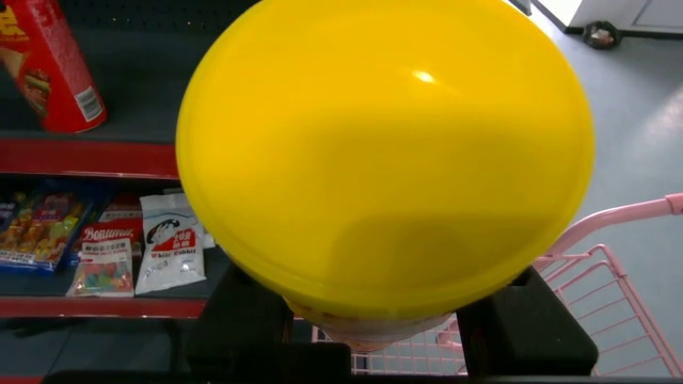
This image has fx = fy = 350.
The point at [602, 276] has a depth from the camera of 139.7 cm.
Of the two, the point at [118, 251] and the point at [92, 94], the one nearest the camera is the point at [92, 94].
Measured from the camera, the point at [642, 83] is 247.4 cm away.
Measured from the camera, the point at [152, 332] is 103.2 cm away.
The picture puts the point at [28, 64] at a depth of 32.1 cm.
The distance between the camera and the point at [68, 288] comes out to 70.0 cm.
